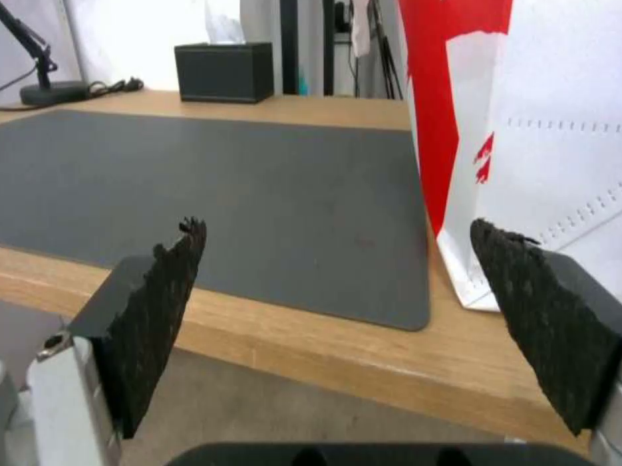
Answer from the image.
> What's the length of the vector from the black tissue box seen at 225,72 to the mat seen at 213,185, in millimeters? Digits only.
417
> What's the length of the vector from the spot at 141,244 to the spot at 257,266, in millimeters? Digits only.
119
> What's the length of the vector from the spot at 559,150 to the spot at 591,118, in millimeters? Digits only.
19
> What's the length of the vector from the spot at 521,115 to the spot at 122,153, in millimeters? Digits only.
526
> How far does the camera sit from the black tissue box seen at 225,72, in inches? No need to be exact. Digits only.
30
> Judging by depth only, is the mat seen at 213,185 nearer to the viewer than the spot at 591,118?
No
